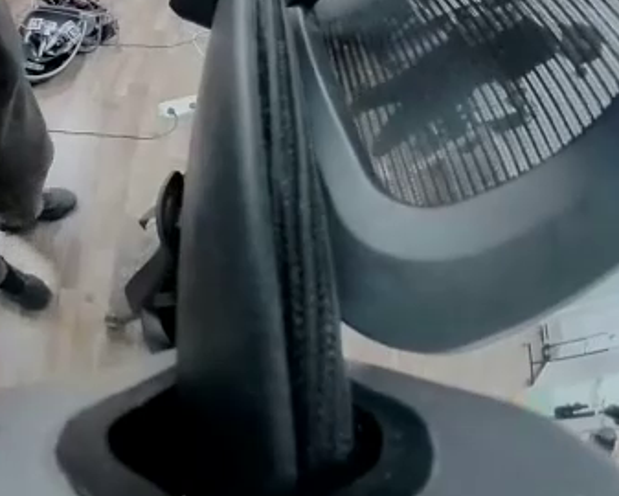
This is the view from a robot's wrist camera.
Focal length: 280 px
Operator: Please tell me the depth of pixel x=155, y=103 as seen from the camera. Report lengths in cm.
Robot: About 102.4 cm.
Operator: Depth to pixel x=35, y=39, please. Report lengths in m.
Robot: Depth: 0.612 m.
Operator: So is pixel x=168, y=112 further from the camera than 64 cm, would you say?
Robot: yes
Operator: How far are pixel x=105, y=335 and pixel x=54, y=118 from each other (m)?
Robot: It comes to 0.876 m.
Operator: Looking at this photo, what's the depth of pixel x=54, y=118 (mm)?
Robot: Approximately 733 mm.
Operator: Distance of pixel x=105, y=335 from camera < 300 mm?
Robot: no
